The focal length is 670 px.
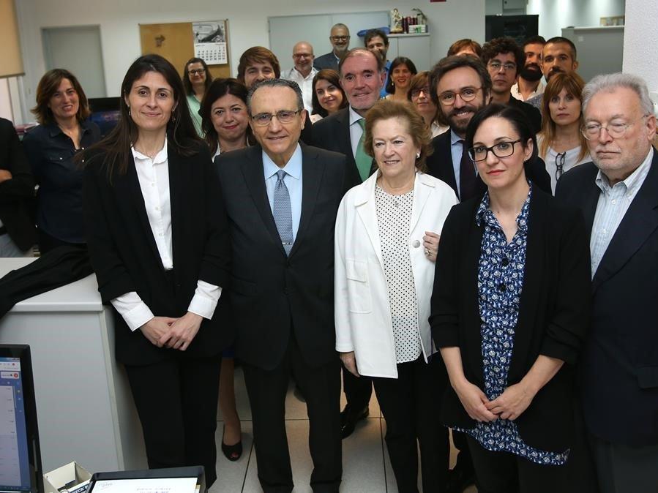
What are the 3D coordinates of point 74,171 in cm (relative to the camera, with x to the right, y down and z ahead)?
(-119, -35, 313)

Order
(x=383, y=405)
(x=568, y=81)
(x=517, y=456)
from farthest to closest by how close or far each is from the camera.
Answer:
(x=568, y=81) > (x=383, y=405) > (x=517, y=456)

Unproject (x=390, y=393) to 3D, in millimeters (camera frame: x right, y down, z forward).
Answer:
(213, 512, 2344)

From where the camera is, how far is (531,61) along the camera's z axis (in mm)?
4973

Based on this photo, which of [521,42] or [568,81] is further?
[521,42]

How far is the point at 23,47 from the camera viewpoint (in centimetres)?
900

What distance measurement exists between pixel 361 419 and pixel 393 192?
1402mm

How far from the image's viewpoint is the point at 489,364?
6.26 feet

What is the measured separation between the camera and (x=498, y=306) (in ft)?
6.09

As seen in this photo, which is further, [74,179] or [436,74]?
[74,179]

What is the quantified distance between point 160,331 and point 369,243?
28.6 inches

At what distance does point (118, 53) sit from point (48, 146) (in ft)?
22.4

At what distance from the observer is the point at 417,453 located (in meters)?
2.49

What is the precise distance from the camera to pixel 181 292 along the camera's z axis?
86.6 inches

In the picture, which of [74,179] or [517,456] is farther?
[74,179]

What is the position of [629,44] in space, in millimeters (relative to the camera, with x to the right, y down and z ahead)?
(1135, -761, 2555)

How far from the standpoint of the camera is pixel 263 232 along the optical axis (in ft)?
7.39

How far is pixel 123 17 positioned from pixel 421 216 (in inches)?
331

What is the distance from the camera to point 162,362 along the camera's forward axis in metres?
2.24

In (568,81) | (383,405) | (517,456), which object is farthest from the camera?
(568,81)

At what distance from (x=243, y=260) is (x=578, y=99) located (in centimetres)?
162

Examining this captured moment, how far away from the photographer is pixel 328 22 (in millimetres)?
9188

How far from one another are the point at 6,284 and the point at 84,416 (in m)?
0.50
